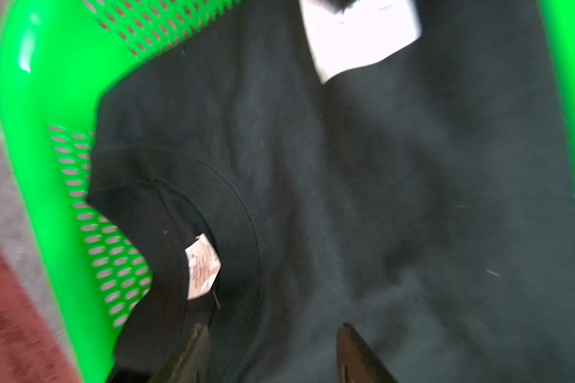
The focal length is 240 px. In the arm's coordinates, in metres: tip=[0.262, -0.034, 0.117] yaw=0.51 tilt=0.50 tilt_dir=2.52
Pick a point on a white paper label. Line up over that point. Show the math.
White paper label: at (355, 37)
Spot straight below the gripper: (292, 283)
Offset right in the picture ≈ 0.035 m
Offset up in the picture ≈ 0.127 m
Picture right, in the arm's axes = (cos(yaw), sin(yaw)) = (cos(0.51), sin(0.51)) = (0.873, 0.488)
Picture up, in the arm's axes = (-sin(yaw), cos(yaw)) = (-0.488, 0.873)
Move = offset right · picture right + offset up · picture up = 0.035 · (0.873, 0.488) + 0.127 · (-0.488, 0.873) = (-0.031, 0.128) m
New position = tip + move = (0.262, -0.034) + (-0.031, 0.128) = (0.231, 0.094) m
Distance to move = √((-0.031)² + 0.128²) = 0.132 m
Lined up before the move (within 0.02 m)? 0.132 ≥ 0.02, so no
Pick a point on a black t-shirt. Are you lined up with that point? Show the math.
Black t-shirt: at (378, 192)
Spot straight below the gripper: (292, 283)
Offset right in the picture ≈ 0.049 m
Offset up in the picture ≈ 0.054 m
Picture right, in the arm's axes = (cos(yaw), sin(yaw)) = (cos(0.51), sin(0.51)) = (0.873, 0.488)
Picture up, in the arm's axes = (-sin(yaw), cos(yaw)) = (-0.488, 0.873)
Move = offset right · picture right + offset up · picture up = 0.049 · (0.873, 0.488) + 0.054 · (-0.488, 0.873) = (0.016, 0.071) m
New position = tip + move = (0.262, -0.034) + (0.016, 0.071) = (0.278, 0.037) m
Distance to move = √(0.016² + 0.071²) = 0.073 m
Lined up (within 0.02 m)? 0.073 ≥ 0.02, so no
